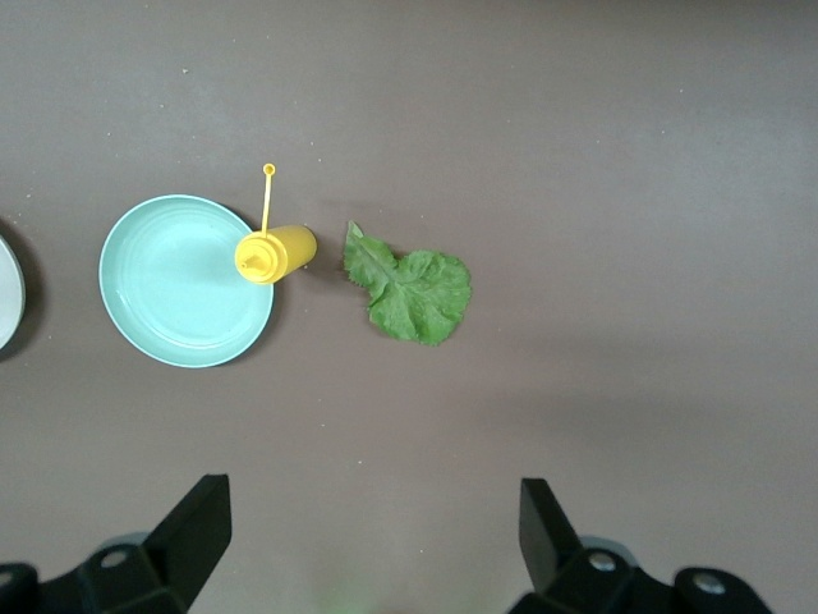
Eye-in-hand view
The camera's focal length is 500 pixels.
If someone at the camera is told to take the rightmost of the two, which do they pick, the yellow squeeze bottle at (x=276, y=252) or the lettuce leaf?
the lettuce leaf
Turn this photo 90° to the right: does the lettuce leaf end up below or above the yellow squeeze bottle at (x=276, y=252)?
below
